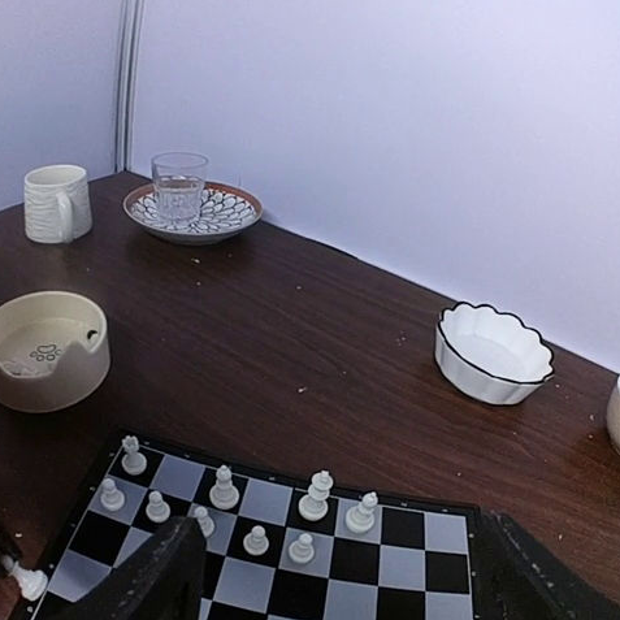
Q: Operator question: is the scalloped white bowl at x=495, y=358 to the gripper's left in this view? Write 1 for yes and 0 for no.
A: 0
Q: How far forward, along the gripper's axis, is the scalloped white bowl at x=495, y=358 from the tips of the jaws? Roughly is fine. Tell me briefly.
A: 14 in more.
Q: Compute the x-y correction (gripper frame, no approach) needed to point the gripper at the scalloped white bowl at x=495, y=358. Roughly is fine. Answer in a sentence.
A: It's 7 in to the right and 7 in down.
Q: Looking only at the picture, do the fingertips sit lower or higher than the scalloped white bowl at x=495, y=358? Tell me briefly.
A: The fingertips are lower in the picture.
